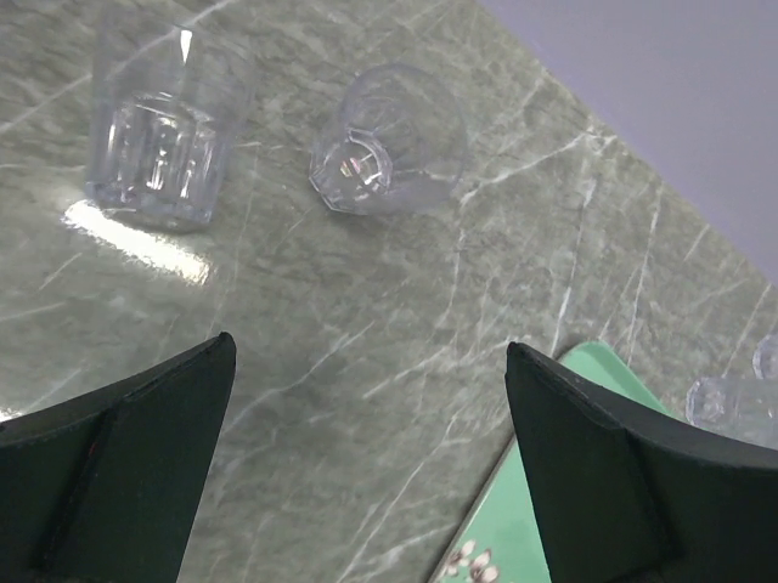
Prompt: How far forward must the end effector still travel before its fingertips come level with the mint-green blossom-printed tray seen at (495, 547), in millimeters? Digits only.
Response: 12

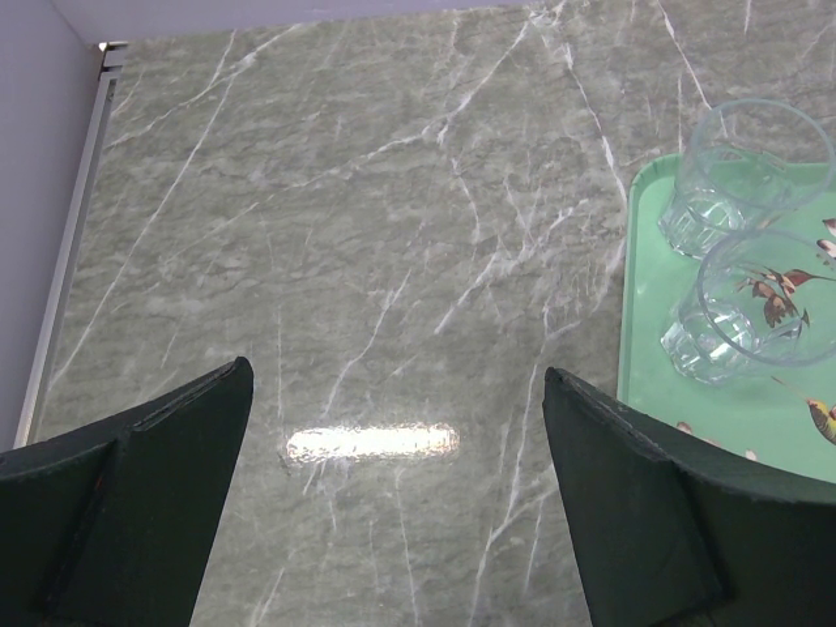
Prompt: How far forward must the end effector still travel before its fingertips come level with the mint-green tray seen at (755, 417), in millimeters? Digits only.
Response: 89

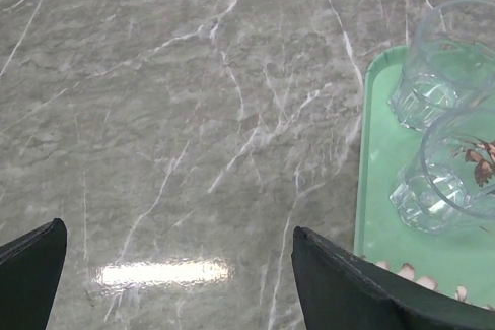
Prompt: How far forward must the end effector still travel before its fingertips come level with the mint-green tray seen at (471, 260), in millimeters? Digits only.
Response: 86

